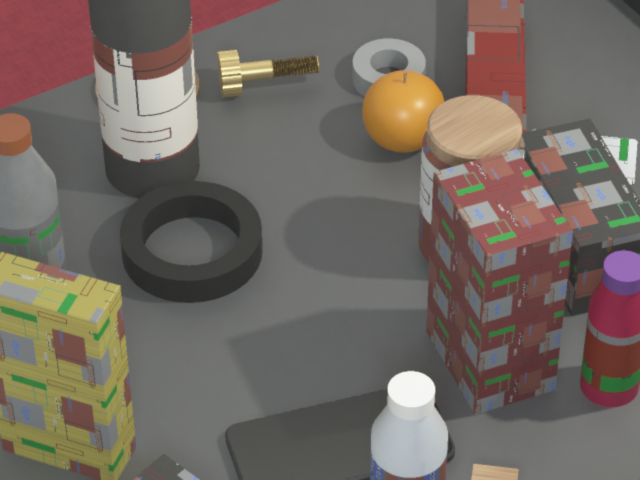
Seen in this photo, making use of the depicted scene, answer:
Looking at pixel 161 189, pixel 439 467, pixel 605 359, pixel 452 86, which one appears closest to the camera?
pixel 439 467

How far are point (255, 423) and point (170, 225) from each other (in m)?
0.221

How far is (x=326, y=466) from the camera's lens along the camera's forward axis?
4.974ft

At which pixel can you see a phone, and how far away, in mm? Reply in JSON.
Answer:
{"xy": [311, 441], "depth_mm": 1532}

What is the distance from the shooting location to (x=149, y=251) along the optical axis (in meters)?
1.644

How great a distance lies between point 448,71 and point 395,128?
132 millimetres

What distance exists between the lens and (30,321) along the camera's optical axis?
142.2 centimetres

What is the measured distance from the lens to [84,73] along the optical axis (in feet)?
9.076

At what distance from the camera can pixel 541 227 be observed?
1462 mm

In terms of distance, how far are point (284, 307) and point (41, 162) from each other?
0.732 ft

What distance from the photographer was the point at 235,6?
2861 mm

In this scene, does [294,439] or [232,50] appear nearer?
[294,439]

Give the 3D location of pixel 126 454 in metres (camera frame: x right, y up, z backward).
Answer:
(-0.135, -0.150, -1.522)

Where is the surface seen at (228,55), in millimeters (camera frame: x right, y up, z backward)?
(-75, 152, -1785)

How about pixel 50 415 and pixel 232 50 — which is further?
pixel 232 50

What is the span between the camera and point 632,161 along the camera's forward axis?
1.747 m

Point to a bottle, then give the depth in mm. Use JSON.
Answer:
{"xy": [613, 334], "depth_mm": 1511}

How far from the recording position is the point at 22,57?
2789mm

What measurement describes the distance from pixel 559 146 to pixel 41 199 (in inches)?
15.65
